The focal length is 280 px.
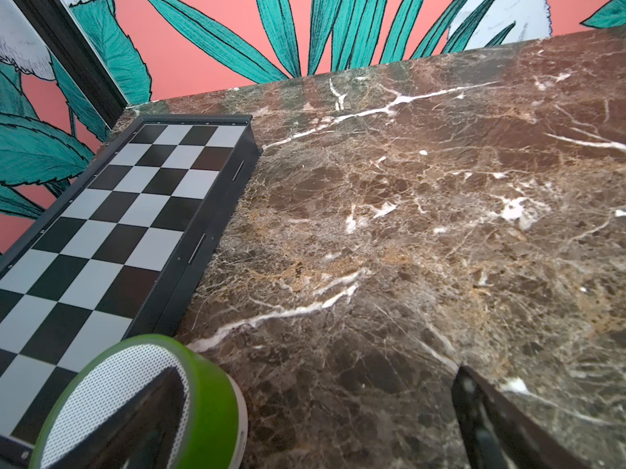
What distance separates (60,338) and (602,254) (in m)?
0.318

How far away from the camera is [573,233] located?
181 millimetres

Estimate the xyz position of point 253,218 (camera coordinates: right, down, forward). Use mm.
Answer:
(-49, -13, 231)

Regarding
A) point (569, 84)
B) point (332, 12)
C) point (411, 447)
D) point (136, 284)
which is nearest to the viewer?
point (411, 447)

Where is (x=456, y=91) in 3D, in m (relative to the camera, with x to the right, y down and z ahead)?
(0.154, -0.144, 0.289)

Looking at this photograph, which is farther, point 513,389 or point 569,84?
point 569,84

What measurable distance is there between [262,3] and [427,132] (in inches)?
10.05

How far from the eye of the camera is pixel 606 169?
20.5 centimetres

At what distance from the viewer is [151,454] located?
0.084m

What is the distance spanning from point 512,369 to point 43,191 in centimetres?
46.1

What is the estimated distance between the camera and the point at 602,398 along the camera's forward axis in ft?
0.436

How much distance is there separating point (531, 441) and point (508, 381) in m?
0.096

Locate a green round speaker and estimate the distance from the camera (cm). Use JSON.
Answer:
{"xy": [210, 411], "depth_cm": 10.1}

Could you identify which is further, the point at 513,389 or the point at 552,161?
the point at 552,161

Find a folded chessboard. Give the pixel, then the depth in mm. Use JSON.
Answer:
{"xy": [99, 248], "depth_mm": 186}

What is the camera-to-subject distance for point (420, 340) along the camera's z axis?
15.9 centimetres

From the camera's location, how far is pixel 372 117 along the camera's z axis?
28.6 centimetres

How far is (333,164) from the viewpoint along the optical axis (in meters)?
0.253

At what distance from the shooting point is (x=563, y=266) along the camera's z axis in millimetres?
170
